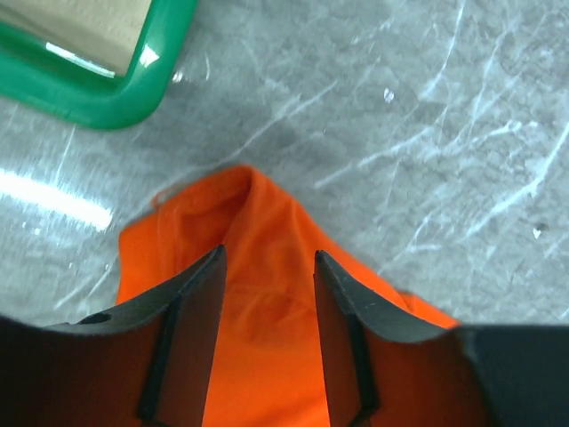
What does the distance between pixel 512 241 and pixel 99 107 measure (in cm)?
28.6

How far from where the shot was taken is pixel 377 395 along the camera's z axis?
6.0cm

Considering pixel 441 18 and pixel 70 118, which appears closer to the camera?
pixel 70 118

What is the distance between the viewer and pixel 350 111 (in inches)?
7.61

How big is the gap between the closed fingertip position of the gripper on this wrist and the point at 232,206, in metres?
0.040

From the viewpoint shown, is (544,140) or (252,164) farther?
(544,140)

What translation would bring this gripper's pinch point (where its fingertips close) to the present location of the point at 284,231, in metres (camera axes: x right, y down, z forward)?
(0.006, -0.009, 0.033)

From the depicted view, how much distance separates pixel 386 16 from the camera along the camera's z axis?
0.604 feet

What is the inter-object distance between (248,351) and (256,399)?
37 millimetres

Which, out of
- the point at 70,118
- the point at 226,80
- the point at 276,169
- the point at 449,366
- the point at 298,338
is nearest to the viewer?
the point at 449,366

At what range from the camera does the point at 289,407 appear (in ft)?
0.732

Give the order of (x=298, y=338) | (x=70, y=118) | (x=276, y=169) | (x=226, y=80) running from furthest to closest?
(x=298, y=338)
(x=276, y=169)
(x=226, y=80)
(x=70, y=118)

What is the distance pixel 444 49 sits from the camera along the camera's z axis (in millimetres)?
200

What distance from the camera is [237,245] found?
6.95 inches

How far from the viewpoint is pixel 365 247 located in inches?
8.77

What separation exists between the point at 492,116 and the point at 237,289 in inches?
7.71

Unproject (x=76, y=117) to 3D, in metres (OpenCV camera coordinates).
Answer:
(-0.060, -0.029, 0.101)

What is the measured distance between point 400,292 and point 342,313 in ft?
0.583

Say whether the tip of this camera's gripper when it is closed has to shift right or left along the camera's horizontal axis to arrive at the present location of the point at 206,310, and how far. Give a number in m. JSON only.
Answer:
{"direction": "left", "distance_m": 0.019}

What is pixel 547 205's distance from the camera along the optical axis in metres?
0.265

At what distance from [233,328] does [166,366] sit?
0.127 metres

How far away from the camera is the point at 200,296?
0.342 ft

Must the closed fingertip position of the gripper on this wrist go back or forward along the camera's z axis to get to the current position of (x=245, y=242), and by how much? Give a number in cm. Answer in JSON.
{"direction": "forward", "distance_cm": 2.8}

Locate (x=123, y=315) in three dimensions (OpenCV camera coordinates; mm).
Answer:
(-36, 22, 77)

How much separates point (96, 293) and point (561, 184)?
0.327 meters

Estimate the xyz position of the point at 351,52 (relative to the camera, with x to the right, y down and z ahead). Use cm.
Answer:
(3.6, -8.7, 18.4)

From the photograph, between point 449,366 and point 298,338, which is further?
point 298,338
